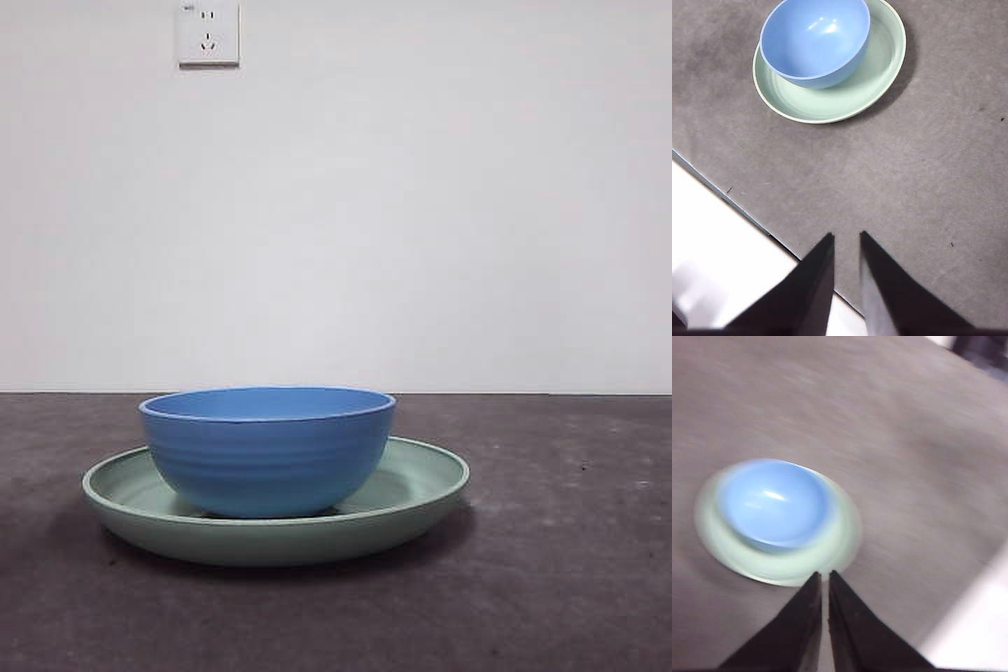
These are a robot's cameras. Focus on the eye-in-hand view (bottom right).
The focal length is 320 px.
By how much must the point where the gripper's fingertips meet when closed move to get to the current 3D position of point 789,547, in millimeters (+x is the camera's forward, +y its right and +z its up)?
(272, -58, -24)

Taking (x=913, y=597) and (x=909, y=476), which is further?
(x=909, y=476)

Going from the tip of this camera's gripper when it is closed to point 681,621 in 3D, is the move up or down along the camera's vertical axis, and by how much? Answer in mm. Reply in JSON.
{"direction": "down", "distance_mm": 94}

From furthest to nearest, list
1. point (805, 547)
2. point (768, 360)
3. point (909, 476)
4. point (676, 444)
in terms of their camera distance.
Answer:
1. point (768, 360)
2. point (909, 476)
3. point (676, 444)
4. point (805, 547)

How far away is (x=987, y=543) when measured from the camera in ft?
1.672

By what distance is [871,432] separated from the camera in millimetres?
630

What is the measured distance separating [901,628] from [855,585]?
0.074 meters

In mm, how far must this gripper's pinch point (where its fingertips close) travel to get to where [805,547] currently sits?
295

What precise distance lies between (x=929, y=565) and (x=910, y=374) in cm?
57.2

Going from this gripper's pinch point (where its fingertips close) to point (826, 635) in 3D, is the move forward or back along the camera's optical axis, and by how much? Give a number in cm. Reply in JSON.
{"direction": "forward", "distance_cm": 23.3}

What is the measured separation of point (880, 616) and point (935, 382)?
66.6 cm

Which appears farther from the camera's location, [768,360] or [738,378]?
[768,360]

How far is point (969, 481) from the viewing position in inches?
23.70

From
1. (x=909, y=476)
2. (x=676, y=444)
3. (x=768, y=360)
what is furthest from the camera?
(x=768, y=360)

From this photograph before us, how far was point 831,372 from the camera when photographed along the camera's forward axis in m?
0.747

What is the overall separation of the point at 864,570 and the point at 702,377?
1.620 ft

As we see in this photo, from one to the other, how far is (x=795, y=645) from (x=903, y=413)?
2.257 feet

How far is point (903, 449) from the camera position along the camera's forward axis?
0.620 metres

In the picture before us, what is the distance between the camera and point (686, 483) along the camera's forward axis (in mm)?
446

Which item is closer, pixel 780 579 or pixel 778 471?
pixel 780 579

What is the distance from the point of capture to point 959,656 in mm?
381

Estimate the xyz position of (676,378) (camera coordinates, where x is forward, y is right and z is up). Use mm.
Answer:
(599, -313, 241)

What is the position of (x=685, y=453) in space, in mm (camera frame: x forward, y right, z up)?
(482, -238, 77)

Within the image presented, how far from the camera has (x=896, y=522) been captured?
0.491 m

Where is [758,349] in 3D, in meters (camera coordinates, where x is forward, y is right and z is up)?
(0.738, -0.190, 0.360)

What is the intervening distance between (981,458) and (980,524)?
184 mm

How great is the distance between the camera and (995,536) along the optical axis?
1.717 ft
